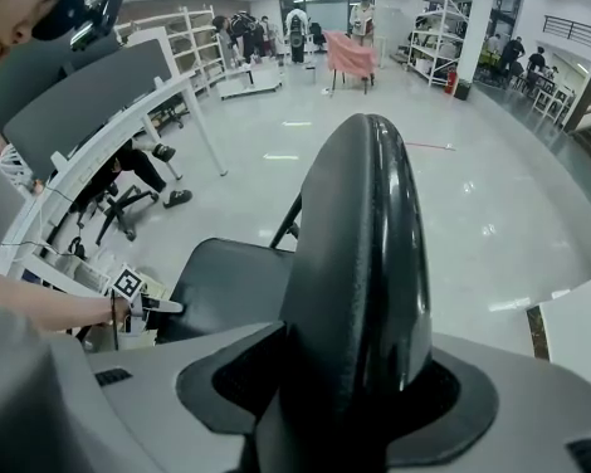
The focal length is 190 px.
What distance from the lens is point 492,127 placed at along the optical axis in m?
1.467

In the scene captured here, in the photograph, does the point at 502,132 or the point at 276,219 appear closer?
the point at 276,219

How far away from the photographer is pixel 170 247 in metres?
1.172

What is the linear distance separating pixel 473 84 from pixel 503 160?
2.194 meters

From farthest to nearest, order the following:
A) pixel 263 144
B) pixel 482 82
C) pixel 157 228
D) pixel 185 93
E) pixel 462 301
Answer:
pixel 482 82 → pixel 263 144 → pixel 157 228 → pixel 185 93 → pixel 462 301

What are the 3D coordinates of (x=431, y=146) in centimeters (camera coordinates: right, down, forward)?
(119.3, -82.6, 133.2)

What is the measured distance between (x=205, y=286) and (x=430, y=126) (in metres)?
2.363

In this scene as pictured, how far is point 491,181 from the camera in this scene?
99.6 centimetres

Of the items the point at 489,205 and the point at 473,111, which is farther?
the point at 473,111

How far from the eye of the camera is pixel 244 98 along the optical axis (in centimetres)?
268.1

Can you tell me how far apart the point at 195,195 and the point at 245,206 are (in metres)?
0.489

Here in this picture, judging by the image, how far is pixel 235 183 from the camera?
140.6 centimetres

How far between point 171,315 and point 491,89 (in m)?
4.760

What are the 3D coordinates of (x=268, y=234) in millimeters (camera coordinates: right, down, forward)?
(-153, -10, 1087)

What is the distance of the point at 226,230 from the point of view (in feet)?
3.799

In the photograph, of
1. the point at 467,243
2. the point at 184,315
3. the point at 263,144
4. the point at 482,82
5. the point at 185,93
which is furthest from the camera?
the point at 482,82

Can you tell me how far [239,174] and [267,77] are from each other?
7.304 ft

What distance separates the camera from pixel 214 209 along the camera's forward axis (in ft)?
4.217

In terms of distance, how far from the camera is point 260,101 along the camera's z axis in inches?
96.55

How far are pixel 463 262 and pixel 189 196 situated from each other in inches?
72.61

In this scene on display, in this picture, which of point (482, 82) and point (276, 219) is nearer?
point (276, 219)

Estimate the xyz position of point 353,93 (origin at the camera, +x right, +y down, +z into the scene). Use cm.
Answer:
(74.8, -204.5, 223.5)

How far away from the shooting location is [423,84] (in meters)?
2.469
